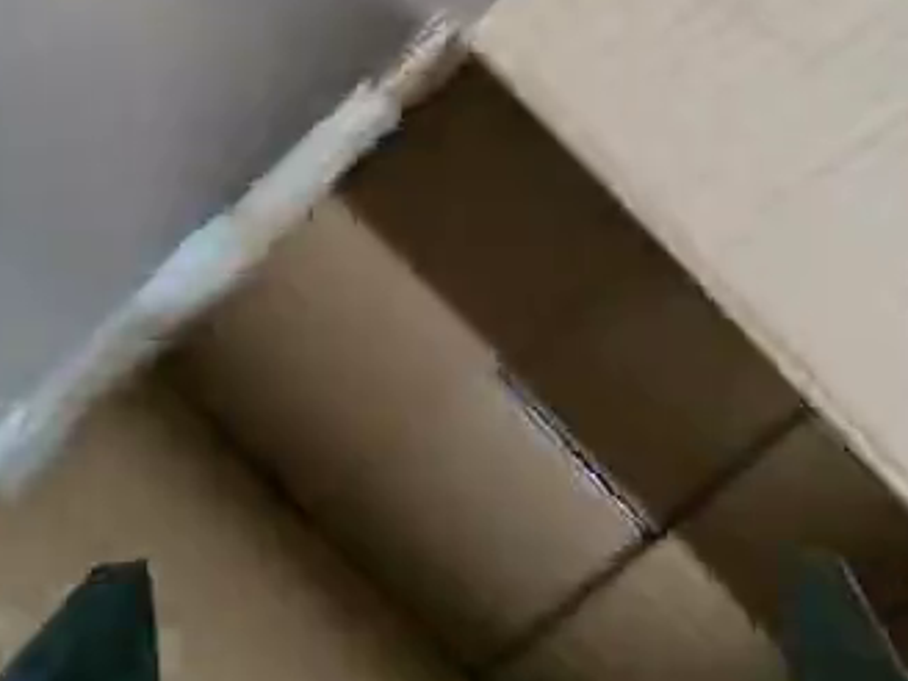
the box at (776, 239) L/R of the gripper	right
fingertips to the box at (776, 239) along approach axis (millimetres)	135
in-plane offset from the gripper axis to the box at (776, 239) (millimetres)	72 right, then 26 up
